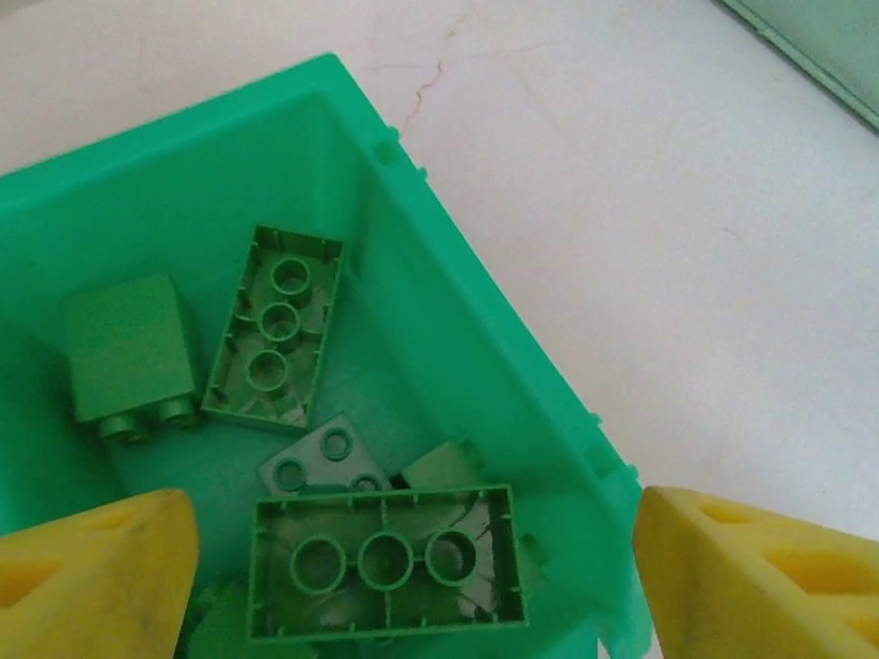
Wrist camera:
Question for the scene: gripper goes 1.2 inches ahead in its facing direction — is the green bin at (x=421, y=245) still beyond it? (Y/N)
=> Y
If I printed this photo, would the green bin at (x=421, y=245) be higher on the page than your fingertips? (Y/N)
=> Y
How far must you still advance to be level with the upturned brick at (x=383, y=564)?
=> 2.9 centimeters
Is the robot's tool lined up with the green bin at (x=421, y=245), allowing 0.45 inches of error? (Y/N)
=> N
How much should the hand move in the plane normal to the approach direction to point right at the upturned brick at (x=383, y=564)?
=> left by 0.7 centimeters, down by 4.5 centimeters
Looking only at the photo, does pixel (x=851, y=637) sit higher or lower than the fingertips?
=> lower
